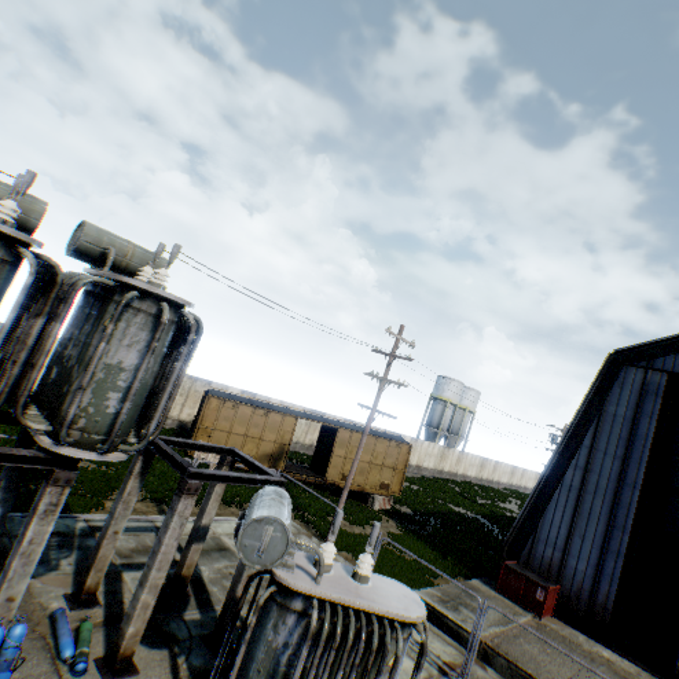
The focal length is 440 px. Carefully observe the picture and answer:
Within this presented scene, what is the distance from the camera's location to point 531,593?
16.5 m

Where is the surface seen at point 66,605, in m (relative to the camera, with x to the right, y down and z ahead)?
(-5.60, 5.52, 9.92)

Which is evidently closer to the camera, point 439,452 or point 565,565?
point 565,565

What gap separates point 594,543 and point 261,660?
15.2m

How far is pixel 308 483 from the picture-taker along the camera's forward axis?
1111 inches

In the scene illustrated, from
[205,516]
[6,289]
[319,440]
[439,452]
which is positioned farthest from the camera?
[439,452]

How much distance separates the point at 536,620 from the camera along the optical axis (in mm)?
15884

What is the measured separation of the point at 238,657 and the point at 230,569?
22.9ft

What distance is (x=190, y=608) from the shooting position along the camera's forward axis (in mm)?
11121

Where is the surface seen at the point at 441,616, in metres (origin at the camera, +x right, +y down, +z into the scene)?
(3.32, 8.83, 14.07)

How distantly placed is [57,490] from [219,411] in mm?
17226

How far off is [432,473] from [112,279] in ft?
158

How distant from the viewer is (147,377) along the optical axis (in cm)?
786

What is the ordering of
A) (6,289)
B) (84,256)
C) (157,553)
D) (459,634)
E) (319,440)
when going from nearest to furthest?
(6,289) → (157,553) → (84,256) → (459,634) → (319,440)

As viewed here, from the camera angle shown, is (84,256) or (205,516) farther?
(205,516)

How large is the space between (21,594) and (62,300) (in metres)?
4.51

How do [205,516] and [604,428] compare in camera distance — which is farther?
[604,428]

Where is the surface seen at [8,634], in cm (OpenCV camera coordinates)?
(-467, 421, 691)

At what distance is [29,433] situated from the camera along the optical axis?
8.85 meters

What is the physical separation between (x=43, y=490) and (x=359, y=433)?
20749mm

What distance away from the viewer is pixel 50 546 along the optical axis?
11.9 metres

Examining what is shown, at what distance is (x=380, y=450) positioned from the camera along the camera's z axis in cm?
2737

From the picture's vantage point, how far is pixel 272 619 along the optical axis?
7.35 metres
